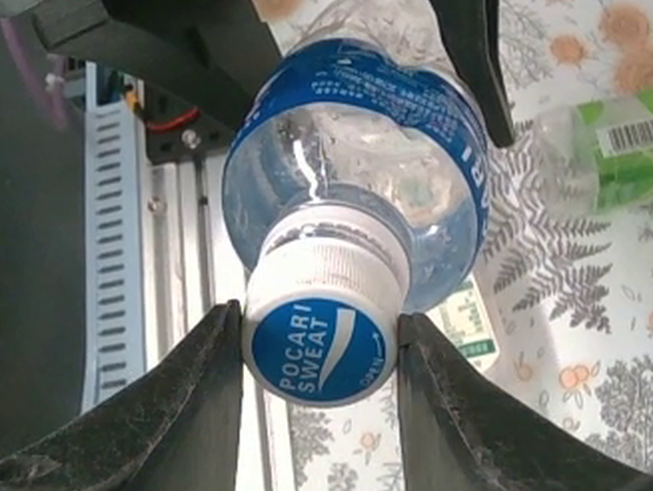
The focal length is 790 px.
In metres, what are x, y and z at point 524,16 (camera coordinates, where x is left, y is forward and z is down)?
(-0.132, 0.518, -0.152)

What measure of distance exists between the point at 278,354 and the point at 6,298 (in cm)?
47.4

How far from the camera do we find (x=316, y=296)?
0.135 m

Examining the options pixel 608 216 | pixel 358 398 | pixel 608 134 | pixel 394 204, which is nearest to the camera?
pixel 358 398

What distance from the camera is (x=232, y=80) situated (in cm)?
22.1

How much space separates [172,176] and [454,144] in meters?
0.388

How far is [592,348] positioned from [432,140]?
0.305 m

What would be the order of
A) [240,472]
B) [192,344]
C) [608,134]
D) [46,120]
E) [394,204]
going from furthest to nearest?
[46,120] > [608,134] > [394,204] > [192,344] > [240,472]

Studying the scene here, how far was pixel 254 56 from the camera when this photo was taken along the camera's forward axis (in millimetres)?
241

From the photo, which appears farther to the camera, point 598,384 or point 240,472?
point 598,384

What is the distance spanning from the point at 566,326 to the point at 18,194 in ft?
1.270

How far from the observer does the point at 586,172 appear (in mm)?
428

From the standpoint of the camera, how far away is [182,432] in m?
0.086

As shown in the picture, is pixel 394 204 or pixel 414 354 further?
pixel 394 204

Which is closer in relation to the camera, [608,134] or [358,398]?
[358,398]

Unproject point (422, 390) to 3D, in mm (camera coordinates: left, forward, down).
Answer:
(-14, 113, 21)

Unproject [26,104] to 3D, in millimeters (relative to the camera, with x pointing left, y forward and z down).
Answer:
(227, 593, -107)

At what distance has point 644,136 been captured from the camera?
1.350ft

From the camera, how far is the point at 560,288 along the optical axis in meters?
0.454

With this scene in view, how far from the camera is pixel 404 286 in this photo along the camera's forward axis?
15.5cm

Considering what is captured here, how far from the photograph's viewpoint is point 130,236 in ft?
1.746

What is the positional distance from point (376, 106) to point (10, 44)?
1.693ft

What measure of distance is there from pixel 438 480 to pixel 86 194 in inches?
21.59
